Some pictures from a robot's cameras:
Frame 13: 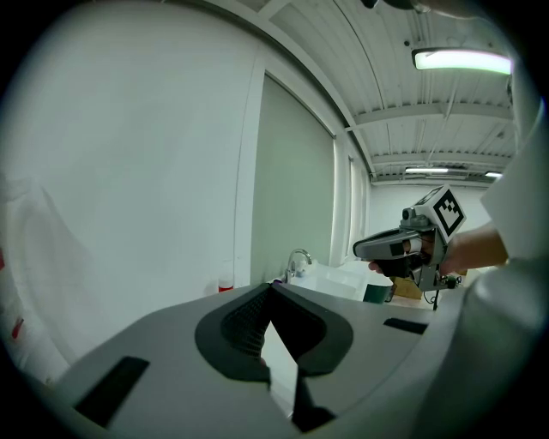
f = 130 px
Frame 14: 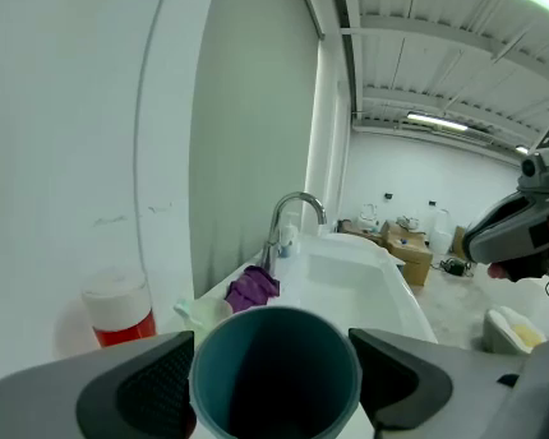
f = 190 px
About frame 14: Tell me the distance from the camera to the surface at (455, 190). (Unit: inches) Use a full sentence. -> The camera sees the surface at (455, 190) at a depth of 149.1 inches.
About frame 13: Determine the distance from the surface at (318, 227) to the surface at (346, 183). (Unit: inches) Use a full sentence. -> Going straight from the surface at (318, 227) to the surface at (346, 183) covers 34.9 inches.
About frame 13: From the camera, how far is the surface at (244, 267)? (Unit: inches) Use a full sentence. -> From where the picture was taken, the surface at (244, 267) is about 23.7 inches away.
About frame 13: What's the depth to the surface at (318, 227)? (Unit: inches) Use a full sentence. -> The camera depth at the surface at (318, 227) is 58.1 inches.
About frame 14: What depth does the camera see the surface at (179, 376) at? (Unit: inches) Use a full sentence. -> Seen from the camera, the surface at (179, 376) lies at a depth of 2.4 inches.
